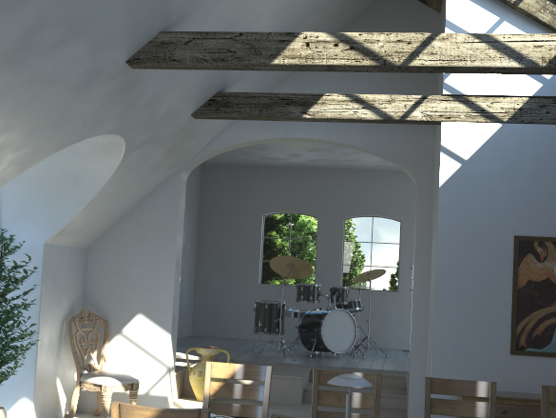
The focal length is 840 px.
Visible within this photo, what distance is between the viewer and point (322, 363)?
11.0 metres

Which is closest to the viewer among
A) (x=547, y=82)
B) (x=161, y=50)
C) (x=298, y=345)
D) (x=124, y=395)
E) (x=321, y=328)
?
(x=161, y=50)

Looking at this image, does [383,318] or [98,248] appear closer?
[98,248]

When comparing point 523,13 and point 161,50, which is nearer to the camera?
point 161,50

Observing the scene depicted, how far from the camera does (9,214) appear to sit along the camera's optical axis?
8.26 metres

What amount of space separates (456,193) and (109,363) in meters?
4.24

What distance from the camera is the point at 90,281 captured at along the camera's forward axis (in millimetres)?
9345

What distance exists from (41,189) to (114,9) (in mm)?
3231

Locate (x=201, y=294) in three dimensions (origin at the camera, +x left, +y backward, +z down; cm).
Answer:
(130, -1441, 147)

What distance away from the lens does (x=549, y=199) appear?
7507mm

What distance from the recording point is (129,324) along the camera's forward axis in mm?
9241

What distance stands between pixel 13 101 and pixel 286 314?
785 cm

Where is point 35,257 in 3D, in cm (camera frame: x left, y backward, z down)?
(238, -822, 48)

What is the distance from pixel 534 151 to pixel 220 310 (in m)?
7.85

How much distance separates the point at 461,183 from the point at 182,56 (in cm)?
296

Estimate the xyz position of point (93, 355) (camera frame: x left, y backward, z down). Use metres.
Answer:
(1.98, -9.00, 1.57)

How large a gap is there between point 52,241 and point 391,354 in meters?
6.23

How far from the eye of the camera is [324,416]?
18.5 feet

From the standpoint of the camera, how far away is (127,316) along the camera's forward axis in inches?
364

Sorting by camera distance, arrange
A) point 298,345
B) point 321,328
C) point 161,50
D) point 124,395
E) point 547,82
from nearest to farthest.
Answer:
1. point 161,50
2. point 547,82
3. point 124,395
4. point 321,328
5. point 298,345

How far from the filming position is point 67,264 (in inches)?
346

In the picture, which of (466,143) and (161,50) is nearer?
(161,50)

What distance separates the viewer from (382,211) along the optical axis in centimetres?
1410
